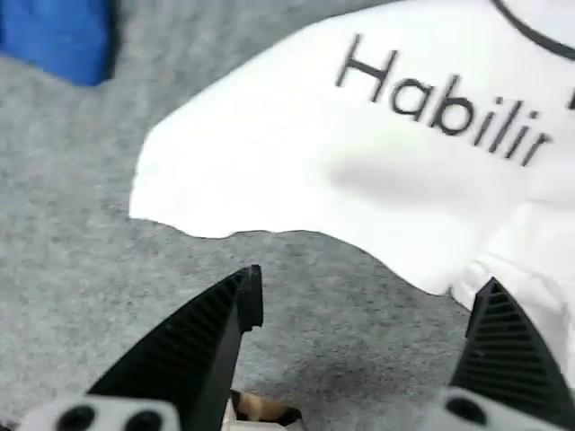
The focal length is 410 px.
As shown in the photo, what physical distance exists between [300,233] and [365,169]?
43 millimetres

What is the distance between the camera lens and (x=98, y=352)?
9.01 inches

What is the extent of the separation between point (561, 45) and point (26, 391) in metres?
0.319

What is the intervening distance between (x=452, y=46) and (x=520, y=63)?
0.092 feet

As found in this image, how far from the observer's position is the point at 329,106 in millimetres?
164

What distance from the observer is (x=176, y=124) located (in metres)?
0.168

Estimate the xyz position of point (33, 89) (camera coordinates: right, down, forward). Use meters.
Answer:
(-0.097, -0.048, 0.164)

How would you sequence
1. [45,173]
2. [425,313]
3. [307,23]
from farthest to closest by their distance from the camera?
1. [425,313]
2. [45,173]
3. [307,23]

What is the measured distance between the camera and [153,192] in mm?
184

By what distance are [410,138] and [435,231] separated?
1.88 inches

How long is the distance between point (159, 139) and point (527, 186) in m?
0.159

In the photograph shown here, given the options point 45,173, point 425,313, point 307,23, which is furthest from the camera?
point 425,313

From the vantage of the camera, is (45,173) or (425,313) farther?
(425,313)

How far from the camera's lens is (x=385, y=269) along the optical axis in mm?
204

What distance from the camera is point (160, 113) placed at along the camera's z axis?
0.172 m

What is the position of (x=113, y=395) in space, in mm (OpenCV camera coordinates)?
(-31, 36, 79)

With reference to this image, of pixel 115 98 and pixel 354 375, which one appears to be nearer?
pixel 115 98

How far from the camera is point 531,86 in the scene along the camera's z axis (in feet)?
0.526

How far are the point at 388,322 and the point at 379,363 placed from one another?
0.100 feet

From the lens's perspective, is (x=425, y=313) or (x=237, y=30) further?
(x=425, y=313)

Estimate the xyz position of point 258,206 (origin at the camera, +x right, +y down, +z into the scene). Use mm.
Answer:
(-8, -2, 186)

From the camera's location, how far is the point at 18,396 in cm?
24.5

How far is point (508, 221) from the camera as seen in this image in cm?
18.7
